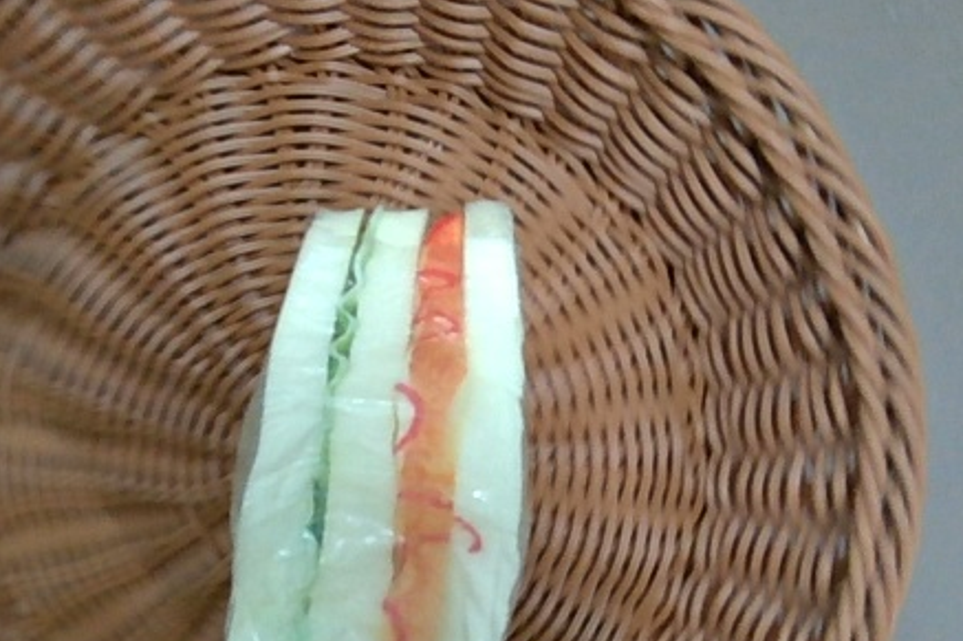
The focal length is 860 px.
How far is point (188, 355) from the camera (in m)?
0.24
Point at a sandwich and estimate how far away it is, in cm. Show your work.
Pixel: (377, 573)
Edges: (234, 576), (521, 576)
Apparent span = 521 - 234 = 287 px
Physical span ≈ 4.7 cm
Depth = focal length · physical span / apparent span = 860 · 4.7 / 287 = 14.1 cm
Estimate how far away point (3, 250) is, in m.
0.24
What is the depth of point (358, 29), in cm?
22.2
